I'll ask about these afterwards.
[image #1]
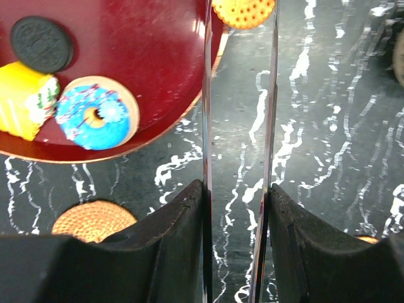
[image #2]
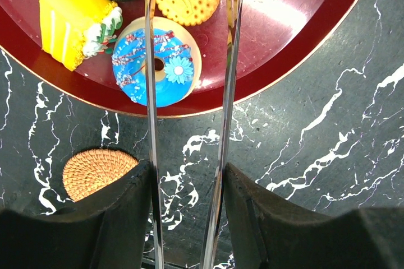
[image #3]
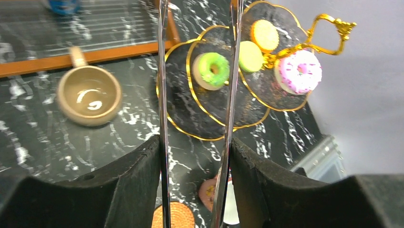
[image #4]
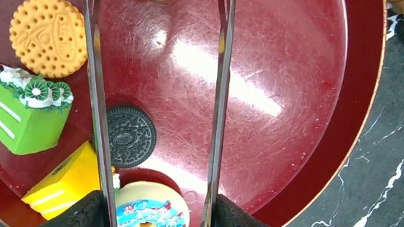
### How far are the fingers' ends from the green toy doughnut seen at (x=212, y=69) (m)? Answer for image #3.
0.231

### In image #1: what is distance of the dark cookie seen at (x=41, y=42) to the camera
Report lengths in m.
0.230

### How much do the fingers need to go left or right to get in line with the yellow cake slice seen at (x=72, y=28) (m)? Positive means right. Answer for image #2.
-0.075

